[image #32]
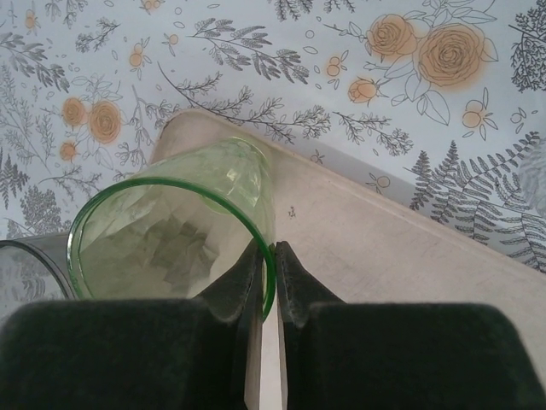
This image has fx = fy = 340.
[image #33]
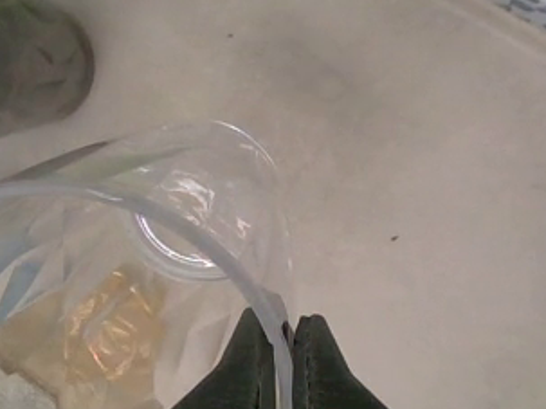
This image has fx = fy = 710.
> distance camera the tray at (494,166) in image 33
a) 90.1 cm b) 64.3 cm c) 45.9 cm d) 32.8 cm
d)
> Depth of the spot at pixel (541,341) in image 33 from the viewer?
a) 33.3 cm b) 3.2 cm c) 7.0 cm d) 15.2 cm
a)
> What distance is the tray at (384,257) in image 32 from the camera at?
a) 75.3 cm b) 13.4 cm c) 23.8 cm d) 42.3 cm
c)
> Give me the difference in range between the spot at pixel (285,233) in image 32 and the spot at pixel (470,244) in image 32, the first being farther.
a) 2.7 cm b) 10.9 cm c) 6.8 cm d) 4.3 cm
d)
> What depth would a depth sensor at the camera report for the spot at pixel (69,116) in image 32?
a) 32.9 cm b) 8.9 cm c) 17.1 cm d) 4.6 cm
a)
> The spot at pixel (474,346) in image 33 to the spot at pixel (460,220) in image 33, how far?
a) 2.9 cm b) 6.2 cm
b)
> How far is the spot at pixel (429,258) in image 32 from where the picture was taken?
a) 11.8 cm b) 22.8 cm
b)
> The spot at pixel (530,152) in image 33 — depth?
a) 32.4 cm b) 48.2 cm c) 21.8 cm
a)
